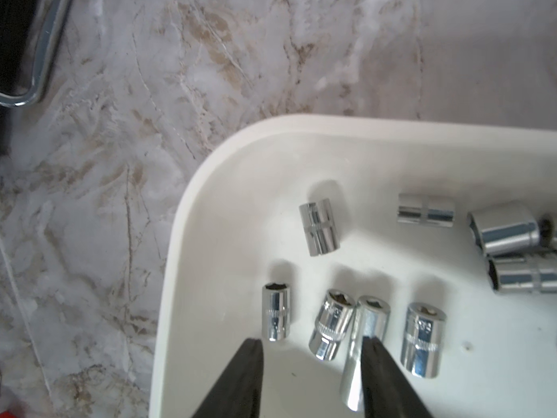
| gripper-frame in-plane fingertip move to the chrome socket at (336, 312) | 1.1 centimetres to the right, 2.4 centimetres down |
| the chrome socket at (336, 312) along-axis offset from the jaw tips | 3.8 centimetres |
